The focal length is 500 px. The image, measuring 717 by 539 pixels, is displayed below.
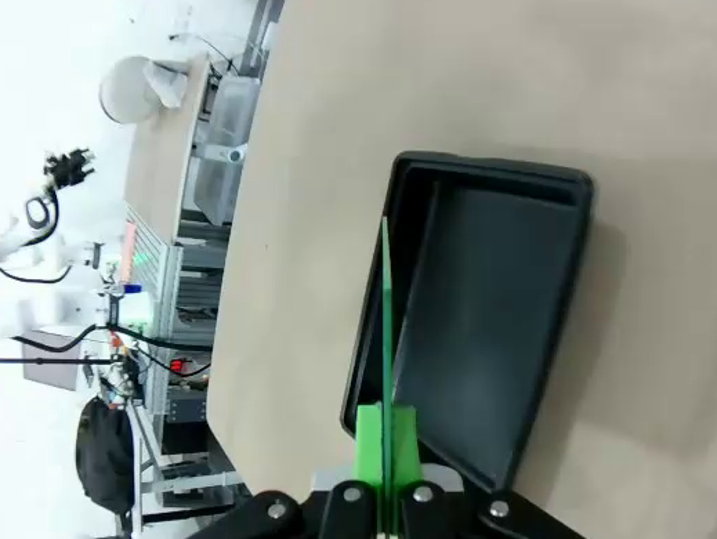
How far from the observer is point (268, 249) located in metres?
0.515

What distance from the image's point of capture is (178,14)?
264.8 cm

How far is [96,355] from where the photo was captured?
7.147 ft

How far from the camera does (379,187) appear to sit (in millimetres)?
371

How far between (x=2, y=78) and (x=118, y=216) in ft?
3.767

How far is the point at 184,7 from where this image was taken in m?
2.653

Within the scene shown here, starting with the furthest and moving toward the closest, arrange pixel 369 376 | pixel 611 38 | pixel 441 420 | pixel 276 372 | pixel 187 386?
pixel 187 386 > pixel 276 372 > pixel 369 376 > pixel 441 420 > pixel 611 38

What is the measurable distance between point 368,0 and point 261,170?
0.227 meters

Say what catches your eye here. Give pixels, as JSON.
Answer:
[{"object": "board", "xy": [387, 317]}]

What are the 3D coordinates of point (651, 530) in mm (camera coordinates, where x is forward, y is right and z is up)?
(177, 136, -119)

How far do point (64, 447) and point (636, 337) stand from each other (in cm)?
315.3

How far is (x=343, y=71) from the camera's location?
16.91 inches

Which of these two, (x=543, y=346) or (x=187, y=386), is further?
(x=187, y=386)

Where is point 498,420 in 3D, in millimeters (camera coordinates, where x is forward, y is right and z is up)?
(259, 78, -84)

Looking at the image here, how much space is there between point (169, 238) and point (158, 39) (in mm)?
1897

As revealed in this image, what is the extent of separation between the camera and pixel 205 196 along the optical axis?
1.797 m

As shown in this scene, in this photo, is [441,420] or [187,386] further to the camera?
[187,386]

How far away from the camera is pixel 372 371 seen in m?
0.324
